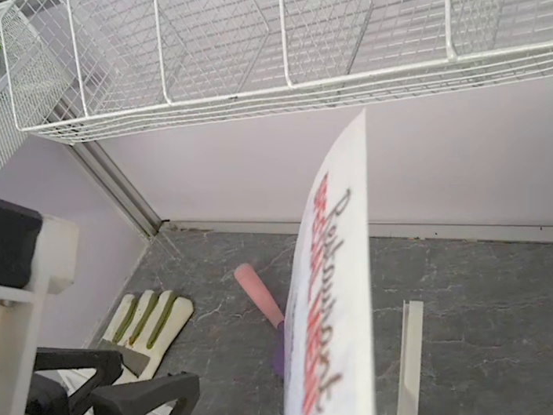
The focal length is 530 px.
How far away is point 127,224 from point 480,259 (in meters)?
0.576

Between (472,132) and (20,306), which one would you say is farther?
(472,132)

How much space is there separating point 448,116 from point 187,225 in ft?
1.554

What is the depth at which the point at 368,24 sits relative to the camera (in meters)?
0.504

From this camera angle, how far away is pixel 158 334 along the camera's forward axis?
71.6 centimetres

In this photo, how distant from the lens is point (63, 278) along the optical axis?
0.218 metres

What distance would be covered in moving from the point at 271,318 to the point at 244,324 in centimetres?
5.4

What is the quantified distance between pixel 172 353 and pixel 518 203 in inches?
17.87

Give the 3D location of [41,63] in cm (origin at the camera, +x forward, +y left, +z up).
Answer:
(64.6, 27.4, 15.1)

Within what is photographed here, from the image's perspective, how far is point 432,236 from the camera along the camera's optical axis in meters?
0.629

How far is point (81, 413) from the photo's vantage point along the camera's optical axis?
0.251m

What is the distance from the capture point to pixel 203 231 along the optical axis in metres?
0.845

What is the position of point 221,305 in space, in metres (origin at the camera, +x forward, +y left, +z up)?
(0.711, 0.075, -0.128)

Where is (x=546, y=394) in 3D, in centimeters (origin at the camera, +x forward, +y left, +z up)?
(45.0, -23.9, -15.6)

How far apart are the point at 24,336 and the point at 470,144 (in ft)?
1.520

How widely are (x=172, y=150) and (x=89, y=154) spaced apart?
0.156m

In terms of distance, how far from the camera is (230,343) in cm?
65.6

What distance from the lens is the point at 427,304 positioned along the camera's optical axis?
0.567 m

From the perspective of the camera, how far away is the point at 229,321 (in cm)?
68.4
